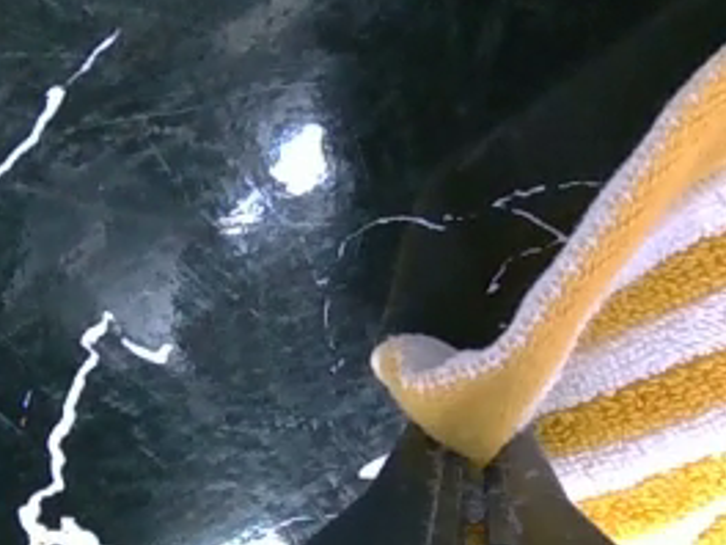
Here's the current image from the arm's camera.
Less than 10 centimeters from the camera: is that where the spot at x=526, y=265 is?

no

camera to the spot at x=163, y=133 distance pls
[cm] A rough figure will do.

13 centimeters

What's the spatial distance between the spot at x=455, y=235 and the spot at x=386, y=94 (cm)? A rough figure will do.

2 centimeters

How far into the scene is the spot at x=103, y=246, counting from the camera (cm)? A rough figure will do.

14 centimeters

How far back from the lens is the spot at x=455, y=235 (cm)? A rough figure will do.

14 centimeters

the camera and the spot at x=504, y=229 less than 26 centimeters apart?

yes

